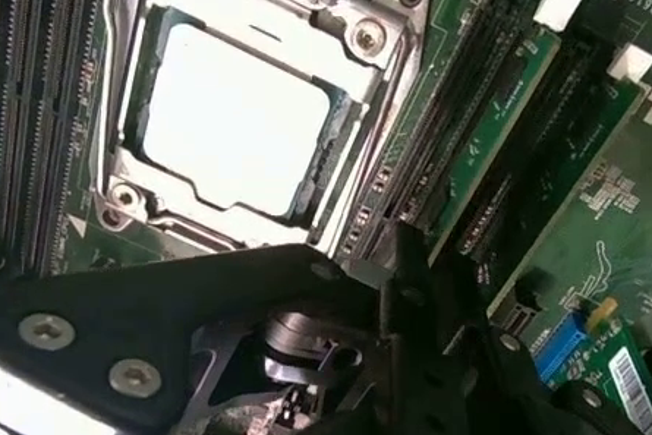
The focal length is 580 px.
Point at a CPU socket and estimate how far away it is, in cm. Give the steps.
Location: (257, 87)
Endpoints: (106, 80), (396, 121)
Span in pixels = sqrt((396 - 106)^2 + (121 - 80)^2) = 293 px
Real span ≈ 7.8 cm
Distance = focal length * real span / span in pixels = 580 * 7.8 / 293 = 15.4 cm
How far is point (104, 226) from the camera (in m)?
0.179
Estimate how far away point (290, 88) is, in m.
0.146
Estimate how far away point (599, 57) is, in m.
0.138
